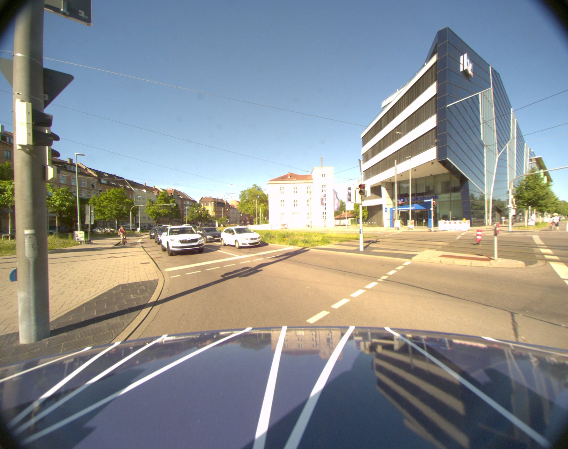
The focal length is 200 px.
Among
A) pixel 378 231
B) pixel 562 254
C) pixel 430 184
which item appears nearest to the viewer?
pixel 562 254

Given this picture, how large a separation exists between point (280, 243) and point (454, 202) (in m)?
34.4

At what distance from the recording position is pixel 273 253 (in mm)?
10957

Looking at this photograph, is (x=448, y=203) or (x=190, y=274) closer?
(x=190, y=274)

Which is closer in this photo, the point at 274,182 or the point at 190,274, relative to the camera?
the point at 190,274

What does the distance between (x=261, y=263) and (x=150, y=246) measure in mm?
14131

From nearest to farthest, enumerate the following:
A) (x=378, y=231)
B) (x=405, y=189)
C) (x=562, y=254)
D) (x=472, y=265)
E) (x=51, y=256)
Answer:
1. (x=472, y=265)
2. (x=562, y=254)
3. (x=51, y=256)
4. (x=378, y=231)
5. (x=405, y=189)

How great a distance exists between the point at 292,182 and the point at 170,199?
41.9m

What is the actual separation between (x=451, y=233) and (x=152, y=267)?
2330 centimetres

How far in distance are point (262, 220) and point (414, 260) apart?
5738 centimetres

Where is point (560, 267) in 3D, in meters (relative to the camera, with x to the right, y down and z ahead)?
(8.23, 1.21, 5.98)

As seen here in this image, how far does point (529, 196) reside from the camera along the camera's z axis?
76.0ft

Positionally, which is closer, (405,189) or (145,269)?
(145,269)

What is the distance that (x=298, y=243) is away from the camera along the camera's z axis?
1360 cm

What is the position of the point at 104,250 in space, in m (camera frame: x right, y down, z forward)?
(-12.62, 1.68, 13.90)

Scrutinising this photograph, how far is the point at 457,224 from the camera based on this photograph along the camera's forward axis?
2002cm

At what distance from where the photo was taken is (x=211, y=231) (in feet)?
66.2

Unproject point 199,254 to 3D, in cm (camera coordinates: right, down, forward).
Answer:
(-501, 165, 1169)

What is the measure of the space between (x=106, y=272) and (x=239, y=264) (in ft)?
15.9

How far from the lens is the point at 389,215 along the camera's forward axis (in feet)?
119

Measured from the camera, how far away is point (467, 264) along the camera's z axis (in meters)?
6.39

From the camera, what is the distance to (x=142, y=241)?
945 inches

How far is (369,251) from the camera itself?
32.6 ft
